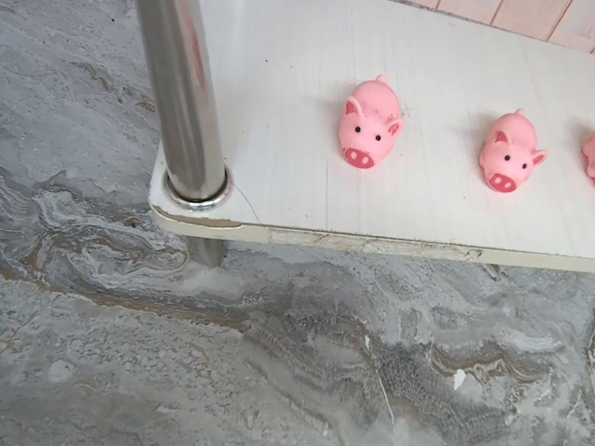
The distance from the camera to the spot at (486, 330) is 26 cm.
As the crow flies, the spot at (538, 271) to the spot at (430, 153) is 13 cm.
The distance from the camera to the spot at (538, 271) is 28 cm.
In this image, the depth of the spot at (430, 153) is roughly 24 cm.
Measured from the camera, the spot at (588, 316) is 27 cm away.
